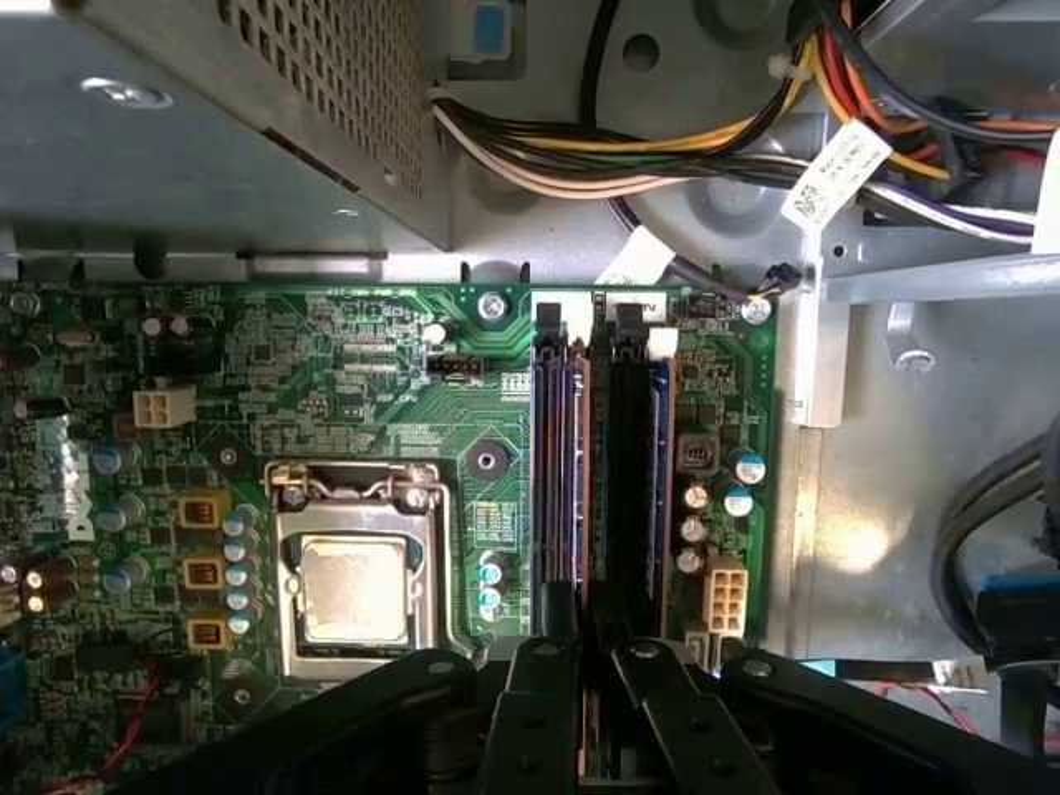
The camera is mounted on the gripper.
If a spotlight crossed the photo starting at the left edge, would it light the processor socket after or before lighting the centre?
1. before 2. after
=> 1
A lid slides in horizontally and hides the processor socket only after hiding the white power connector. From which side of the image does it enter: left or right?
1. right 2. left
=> 1
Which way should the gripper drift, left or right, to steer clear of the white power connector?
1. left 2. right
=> 1
